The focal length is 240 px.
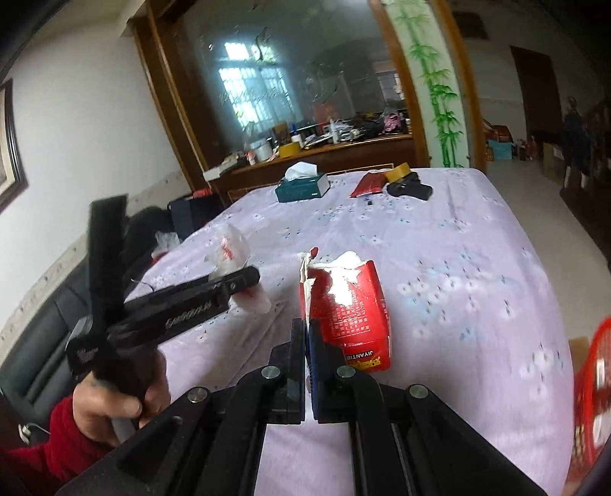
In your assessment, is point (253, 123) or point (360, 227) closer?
point (360, 227)

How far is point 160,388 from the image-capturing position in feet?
0.455

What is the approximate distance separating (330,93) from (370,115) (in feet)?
0.730

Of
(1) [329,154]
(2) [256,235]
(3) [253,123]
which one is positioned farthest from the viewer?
(3) [253,123]

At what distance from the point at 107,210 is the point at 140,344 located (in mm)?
83

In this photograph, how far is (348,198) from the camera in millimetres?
587

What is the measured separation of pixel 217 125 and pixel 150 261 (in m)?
0.996

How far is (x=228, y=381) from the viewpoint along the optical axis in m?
0.246

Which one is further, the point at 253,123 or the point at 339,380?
the point at 253,123

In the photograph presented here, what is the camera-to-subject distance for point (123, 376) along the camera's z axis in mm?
107

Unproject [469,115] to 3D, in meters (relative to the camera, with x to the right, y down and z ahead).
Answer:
(0.645, -0.569, 0.582)

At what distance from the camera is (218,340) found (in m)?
0.310

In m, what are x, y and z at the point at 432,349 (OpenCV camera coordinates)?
(0.133, 0.086, 0.199)

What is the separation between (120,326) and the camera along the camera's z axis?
0.323ft

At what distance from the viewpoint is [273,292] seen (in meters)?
0.363

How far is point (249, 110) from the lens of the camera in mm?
1119

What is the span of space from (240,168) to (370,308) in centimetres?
124.0

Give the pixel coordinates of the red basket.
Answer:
(590, 397)
